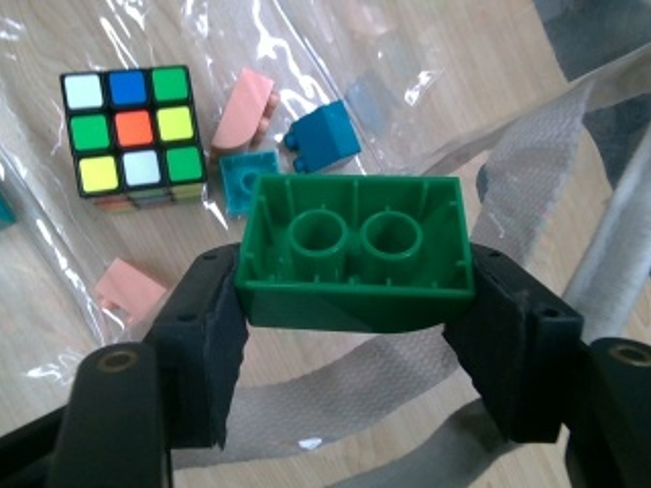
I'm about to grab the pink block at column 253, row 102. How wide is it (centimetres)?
2 cm
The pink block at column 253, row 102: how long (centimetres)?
5 cm
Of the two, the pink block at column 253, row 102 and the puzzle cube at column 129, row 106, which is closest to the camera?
The puzzle cube
